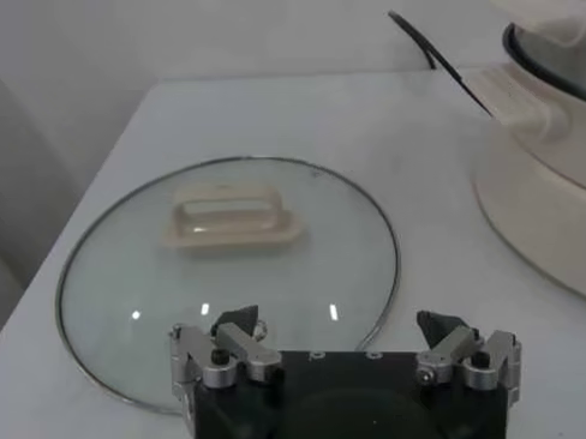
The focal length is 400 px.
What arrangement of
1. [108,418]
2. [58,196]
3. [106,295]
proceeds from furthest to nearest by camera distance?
[58,196]
[106,295]
[108,418]

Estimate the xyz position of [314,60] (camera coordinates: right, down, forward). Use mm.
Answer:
(33, -242, 600)

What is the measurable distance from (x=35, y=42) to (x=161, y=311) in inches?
19.27

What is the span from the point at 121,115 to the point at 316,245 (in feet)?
1.522

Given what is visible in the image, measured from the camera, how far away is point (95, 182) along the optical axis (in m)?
0.431

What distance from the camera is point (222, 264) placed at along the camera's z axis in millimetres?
322

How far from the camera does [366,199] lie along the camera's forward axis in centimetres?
37.1

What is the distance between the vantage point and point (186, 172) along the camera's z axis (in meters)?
0.424

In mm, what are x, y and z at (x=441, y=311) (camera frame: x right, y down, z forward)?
(110, 68, 285)

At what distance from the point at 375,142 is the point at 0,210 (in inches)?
27.46

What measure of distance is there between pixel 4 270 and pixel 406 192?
0.608m

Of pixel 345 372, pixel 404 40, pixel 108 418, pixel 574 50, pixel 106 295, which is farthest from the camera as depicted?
pixel 404 40

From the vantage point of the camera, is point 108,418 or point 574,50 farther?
point 108,418

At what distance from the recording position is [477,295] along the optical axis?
0.292 m

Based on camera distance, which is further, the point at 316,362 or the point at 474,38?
the point at 474,38

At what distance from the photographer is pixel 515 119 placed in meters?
0.239

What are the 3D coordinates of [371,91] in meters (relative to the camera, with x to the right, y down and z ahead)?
(0.113, -0.182, 0.556)

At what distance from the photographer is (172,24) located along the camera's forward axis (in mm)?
560

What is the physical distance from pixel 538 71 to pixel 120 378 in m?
0.335

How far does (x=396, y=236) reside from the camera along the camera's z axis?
13.21 inches

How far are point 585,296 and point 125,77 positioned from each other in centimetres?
63.0

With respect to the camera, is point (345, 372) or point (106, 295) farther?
point (106, 295)

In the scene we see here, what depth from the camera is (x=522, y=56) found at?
0.868 ft
